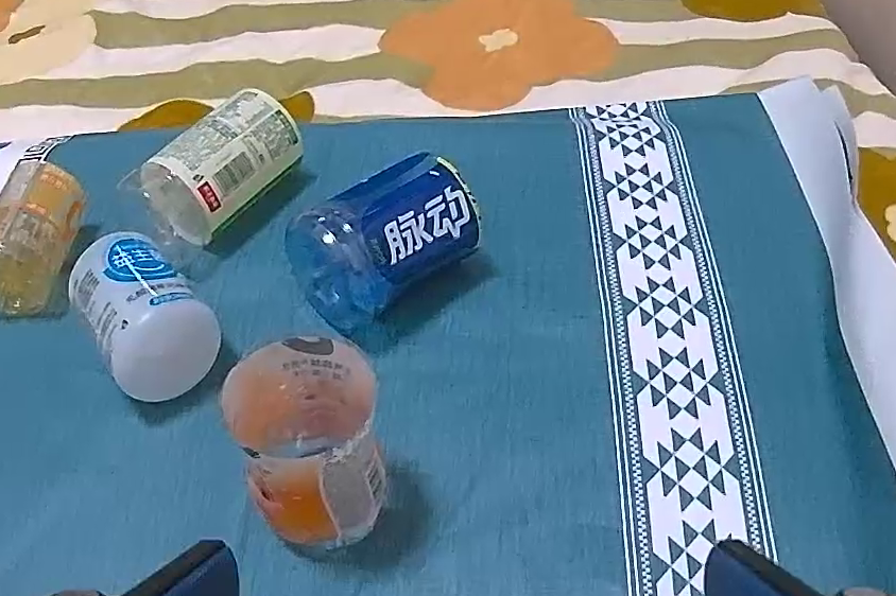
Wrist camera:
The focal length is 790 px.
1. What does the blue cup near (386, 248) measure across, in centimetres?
around 6.1 centimetres
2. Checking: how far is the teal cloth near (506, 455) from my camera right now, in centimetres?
around 37.0 centimetres
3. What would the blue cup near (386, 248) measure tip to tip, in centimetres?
around 10.3 centimetres
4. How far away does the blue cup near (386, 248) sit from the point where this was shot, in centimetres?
around 38.0 centimetres
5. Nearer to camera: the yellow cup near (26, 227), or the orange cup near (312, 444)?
the orange cup
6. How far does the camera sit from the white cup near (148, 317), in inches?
around 13.7 inches
